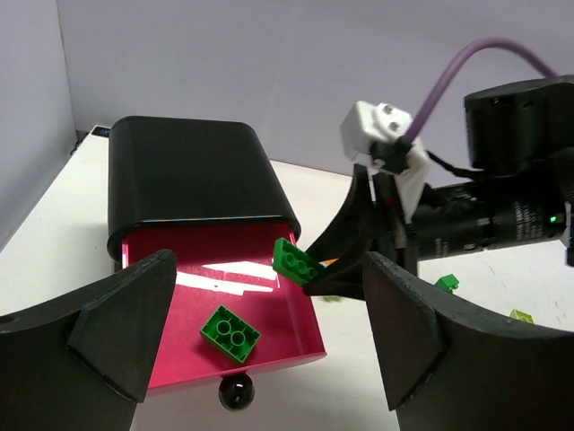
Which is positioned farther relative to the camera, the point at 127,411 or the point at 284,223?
the point at 284,223

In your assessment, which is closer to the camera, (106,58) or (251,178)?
(251,178)

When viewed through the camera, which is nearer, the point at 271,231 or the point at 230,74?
the point at 271,231

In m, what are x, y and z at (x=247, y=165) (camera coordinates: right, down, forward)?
(-0.040, -0.064, 0.421)

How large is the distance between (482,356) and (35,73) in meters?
0.674

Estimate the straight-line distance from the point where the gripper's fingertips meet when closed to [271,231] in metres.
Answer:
0.242

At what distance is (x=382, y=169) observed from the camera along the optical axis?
0.743 feet

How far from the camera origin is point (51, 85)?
1.921 ft

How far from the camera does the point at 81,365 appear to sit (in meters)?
0.081

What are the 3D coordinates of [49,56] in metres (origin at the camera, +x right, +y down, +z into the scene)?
(-0.373, -0.263, 0.563)

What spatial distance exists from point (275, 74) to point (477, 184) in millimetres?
478

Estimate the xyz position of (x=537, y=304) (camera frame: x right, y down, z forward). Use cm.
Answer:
(48.3, 16.1, 65.3)

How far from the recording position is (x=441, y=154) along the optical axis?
2.556 ft

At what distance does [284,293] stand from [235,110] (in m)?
0.445

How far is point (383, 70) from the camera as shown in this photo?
64.9 cm

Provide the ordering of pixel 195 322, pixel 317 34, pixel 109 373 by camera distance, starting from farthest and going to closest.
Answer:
pixel 317 34 → pixel 195 322 → pixel 109 373

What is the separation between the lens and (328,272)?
304mm

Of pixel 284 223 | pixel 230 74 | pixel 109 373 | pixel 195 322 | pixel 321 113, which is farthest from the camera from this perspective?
pixel 321 113

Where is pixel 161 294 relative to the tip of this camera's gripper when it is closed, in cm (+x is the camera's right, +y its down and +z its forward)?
(-4.0, 1.2, -1.5)

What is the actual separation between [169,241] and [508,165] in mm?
302

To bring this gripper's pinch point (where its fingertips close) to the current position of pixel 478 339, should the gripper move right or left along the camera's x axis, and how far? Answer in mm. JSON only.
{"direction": "right", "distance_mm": 40}

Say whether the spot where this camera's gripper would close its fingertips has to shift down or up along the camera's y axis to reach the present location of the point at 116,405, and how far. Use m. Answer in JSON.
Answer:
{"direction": "down", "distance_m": 0.036}

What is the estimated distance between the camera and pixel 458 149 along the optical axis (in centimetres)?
77.1

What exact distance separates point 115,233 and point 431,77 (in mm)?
621

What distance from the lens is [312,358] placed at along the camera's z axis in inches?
12.91

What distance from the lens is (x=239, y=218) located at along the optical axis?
0.351 m

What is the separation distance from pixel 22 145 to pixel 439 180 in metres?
0.822
